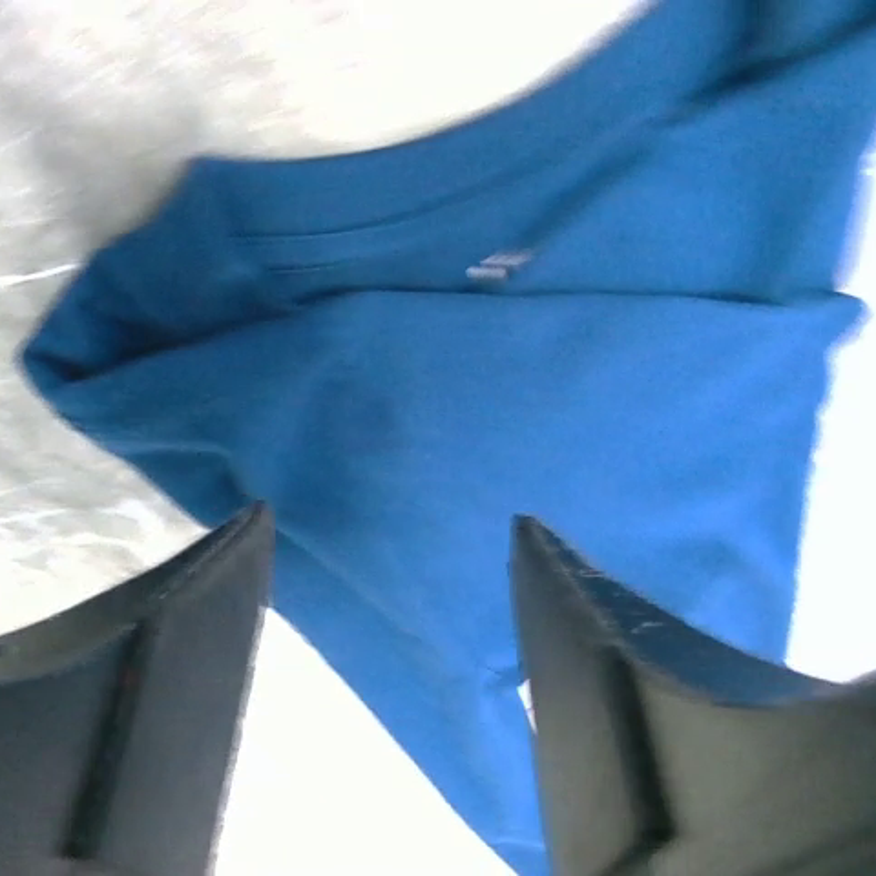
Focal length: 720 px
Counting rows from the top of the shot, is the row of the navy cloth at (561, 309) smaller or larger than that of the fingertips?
The row number is smaller for the navy cloth at (561, 309).

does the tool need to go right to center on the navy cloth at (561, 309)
Yes

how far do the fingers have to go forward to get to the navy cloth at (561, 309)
3.2 in in the pointing direction.

